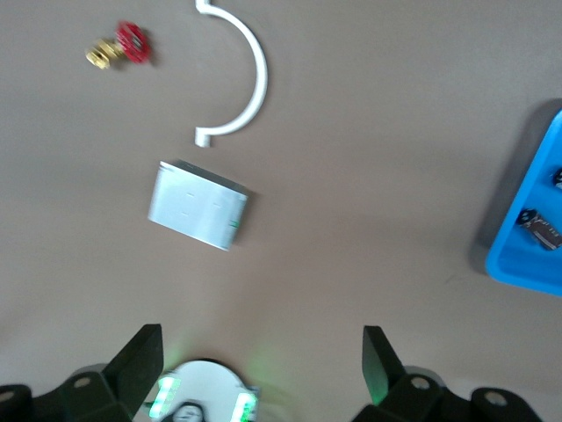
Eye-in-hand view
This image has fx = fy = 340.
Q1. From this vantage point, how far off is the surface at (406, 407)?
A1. Roughly 91 mm.

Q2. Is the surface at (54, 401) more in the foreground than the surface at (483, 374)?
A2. Yes.

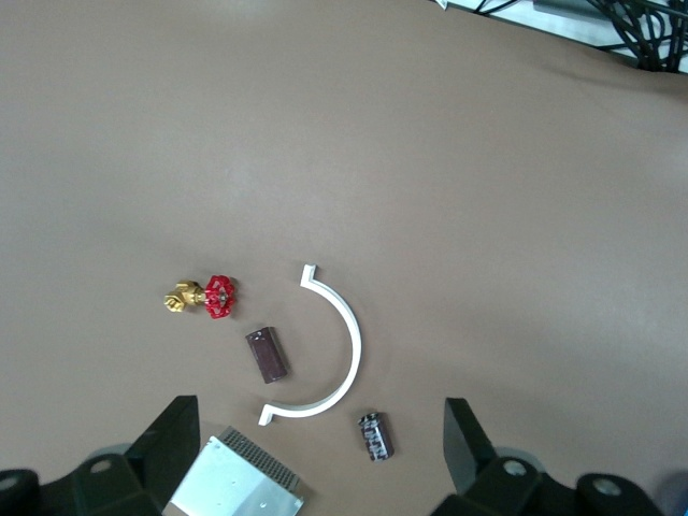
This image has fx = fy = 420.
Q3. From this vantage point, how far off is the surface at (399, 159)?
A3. Roughly 485 mm.

